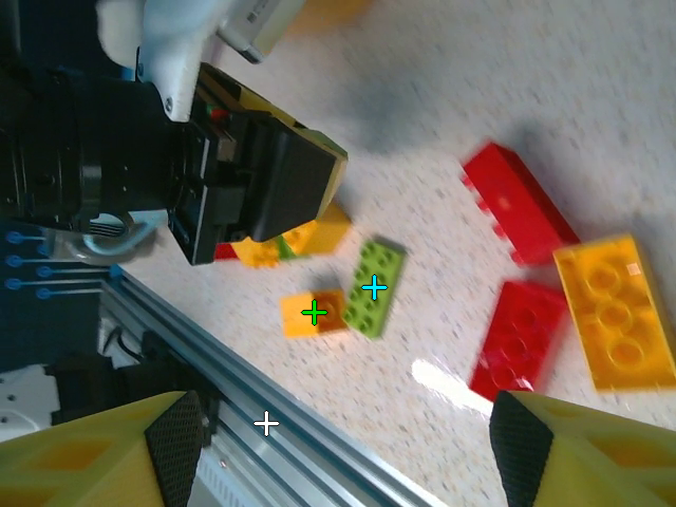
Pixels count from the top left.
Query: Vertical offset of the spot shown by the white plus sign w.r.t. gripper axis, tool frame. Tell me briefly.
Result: Just 24.1 cm down.
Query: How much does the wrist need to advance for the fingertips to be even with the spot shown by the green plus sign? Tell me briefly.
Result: Approx. 17.7 cm.
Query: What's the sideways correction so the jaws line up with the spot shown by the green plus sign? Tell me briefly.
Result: Maybe 2.0 cm to the left.
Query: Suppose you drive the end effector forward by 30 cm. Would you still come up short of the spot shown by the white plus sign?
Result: no
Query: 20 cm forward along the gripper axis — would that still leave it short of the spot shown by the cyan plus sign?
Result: no
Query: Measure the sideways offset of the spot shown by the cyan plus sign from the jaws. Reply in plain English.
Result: 2.1 cm to the right to line up with the spot shown by the cyan plus sign.
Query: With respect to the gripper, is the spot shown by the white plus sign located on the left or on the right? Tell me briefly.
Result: Left.
